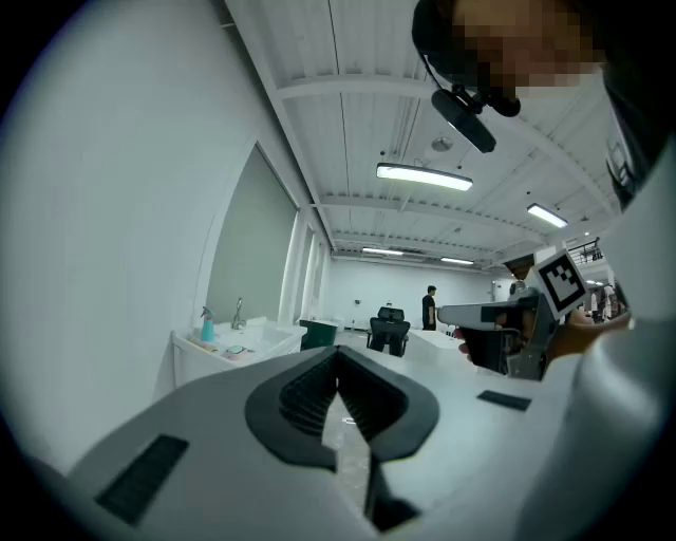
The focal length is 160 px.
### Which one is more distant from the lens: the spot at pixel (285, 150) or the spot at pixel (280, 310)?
The spot at pixel (280, 310).

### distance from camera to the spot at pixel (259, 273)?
5.8 ft.

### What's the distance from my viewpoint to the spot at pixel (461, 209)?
7.8 ft.

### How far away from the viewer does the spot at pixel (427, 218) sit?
9.6 ft.

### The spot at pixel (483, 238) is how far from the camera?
10.2 ft.

